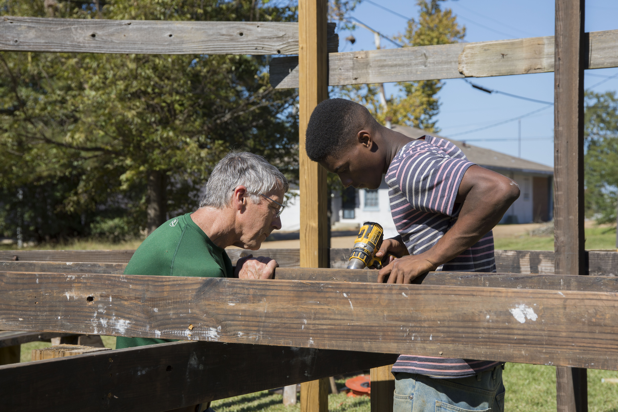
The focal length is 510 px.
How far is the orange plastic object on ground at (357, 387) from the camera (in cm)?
518.8
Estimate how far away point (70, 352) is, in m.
1.702
